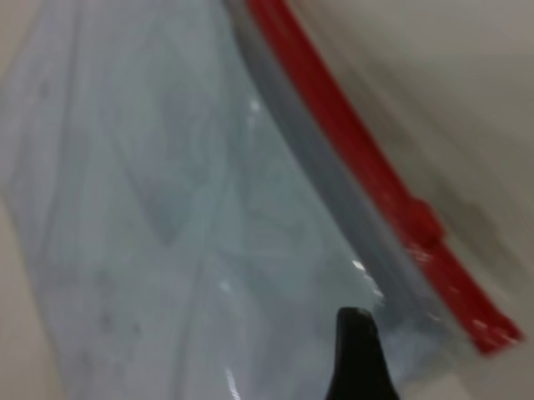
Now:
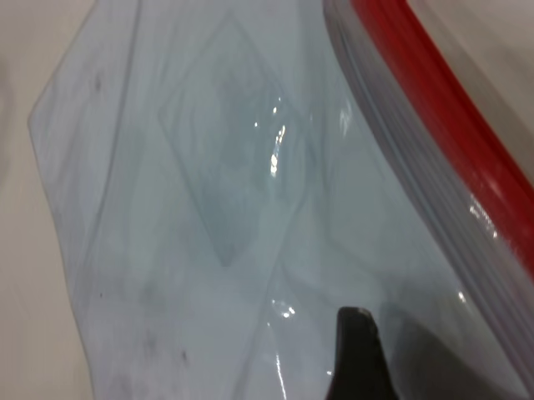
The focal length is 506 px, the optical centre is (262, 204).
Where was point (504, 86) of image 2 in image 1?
[373, 89]
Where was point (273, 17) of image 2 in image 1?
[197, 29]
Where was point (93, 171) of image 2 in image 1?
[40, 169]
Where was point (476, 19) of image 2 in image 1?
[352, 35]
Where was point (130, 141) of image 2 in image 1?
[74, 140]
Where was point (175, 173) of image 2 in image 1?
[116, 168]
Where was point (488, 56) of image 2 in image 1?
[362, 65]
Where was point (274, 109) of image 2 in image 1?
[200, 109]
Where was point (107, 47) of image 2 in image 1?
[50, 54]
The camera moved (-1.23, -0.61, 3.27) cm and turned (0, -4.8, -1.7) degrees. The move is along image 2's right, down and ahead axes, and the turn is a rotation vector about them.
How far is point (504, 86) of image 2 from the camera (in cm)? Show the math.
Same point in image 1: (373, 89)
Lens distortion: small
Corrected for the turn = (373, 89) rotated by (0, 4.8, 1.7) degrees = (422, 90)
Disparity in x = 422 - 504 = -82 px
Pixels from centre = 422 - 262 = 160 px
Depth = (focal length * move right - pixels from centre * move ahead) / disparity = (506 * (-1.23) - 160 * 3.27) / (-82) = (-622.38 - 523.2) / (-82) = -1145.58 / (-82) = 14.0 cm
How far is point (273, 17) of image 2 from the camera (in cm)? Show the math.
Same point in image 1: (197, 29)
Lens distortion: small
Corrected for the turn = (197, 29) rotated by (0, 4.8, 1.7) degrees = (245, 29)
Disparity in x = 245 - 273 = -28 px
Pixels from centre = 245 - 262 = -17 px
Depth = (focal length * move right - pixels from centre * move ahead) / disparity = (506 * (-1.23) - (-17) * 3.27) / (-28) = (-622.38 - (-55.59)) / (-28) = -566.79 / (-28) = 20.2 cm
